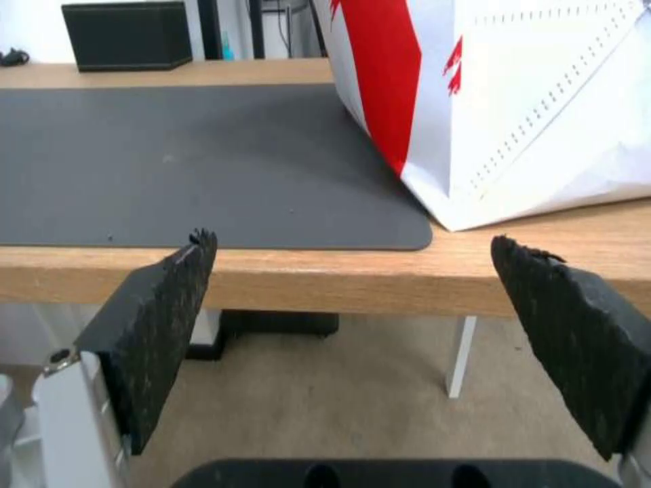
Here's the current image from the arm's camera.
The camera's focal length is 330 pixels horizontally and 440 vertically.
[request] Is the takeout bag at (542, 101) in excess of 17 cm from the lens? (Y/N)
[reply] Y
[request] Measure the straight-line distance from point (141, 38) to point (607, 253).
[reply] 79.2 cm
[request] Is point (287, 188) more in the foreground than point (464, 435)? (Y/N)
[reply] Y
[request] Judging by depth only, is point (354, 377) nearer to the viewer than point (607, 253)? (Y/N)
[reply] N
[request] distance camera point (141, 38)
[reply] 66.4 cm
[request] Find the distance between point (318, 408) and the camera.
[reply] 102.3 cm
[request] Estimate the real-world distance between point (318, 408) and the takeout bag at (542, 101).
[reply] 94.4 cm
[request] Can you measure point (464, 435) to point (18, 226)?
[reply] 105.4 cm
